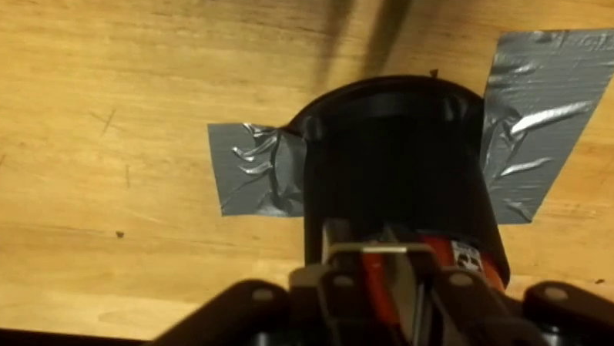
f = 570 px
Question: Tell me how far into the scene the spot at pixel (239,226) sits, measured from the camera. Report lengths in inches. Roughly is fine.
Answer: 13 inches or so.

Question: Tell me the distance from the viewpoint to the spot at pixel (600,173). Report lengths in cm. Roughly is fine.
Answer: 29 centimeters.

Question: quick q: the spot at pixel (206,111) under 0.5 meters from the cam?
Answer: yep

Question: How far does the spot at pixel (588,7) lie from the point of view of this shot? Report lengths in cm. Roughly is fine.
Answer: Around 21 centimeters.

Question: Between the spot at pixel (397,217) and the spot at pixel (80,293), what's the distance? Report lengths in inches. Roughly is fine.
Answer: Straight line: 11 inches.

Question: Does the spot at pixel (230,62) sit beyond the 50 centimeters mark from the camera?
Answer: nope

